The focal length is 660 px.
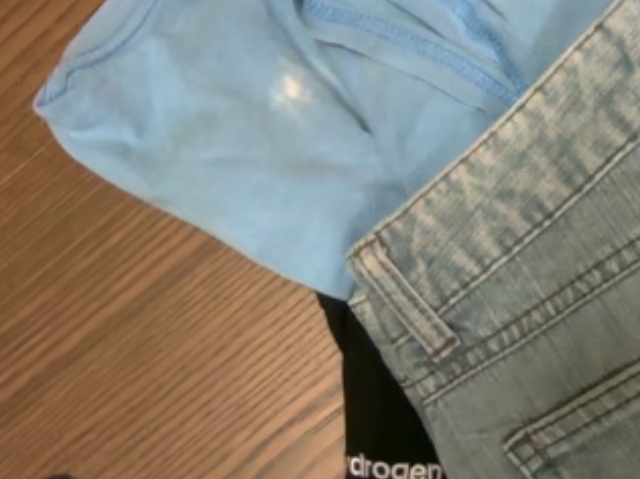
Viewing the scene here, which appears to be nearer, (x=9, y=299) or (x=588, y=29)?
(x=588, y=29)

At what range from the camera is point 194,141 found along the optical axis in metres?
0.293

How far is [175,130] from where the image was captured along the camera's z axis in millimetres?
297

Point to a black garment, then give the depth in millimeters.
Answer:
(391, 443), 256 millimeters

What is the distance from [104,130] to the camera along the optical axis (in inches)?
11.97

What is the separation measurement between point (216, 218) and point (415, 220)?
90mm

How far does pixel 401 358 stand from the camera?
0.248m

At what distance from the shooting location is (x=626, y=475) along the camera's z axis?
0.215 m

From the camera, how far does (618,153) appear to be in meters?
0.218

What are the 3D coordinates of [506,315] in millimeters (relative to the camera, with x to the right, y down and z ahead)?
(67, 27, 229)

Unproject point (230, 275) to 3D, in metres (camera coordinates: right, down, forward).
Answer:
(-0.038, 0.016, 0.296)

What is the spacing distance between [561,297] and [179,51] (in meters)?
0.197

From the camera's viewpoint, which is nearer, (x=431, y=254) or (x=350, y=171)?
(x=431, y=254)

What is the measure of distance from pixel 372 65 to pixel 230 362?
13.9cm

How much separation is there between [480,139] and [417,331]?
7.3cm

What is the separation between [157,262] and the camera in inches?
12.00

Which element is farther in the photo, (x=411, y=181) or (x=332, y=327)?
(x=332, y=327)

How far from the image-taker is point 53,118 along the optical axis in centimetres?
30.8
